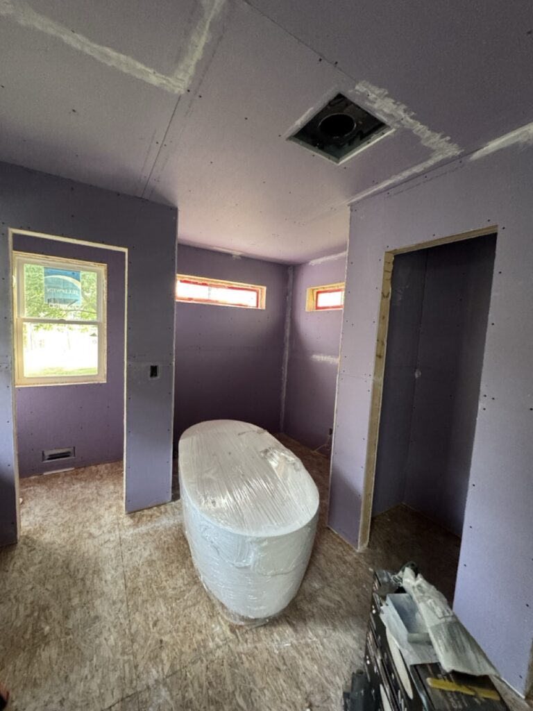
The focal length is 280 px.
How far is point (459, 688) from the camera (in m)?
0.80
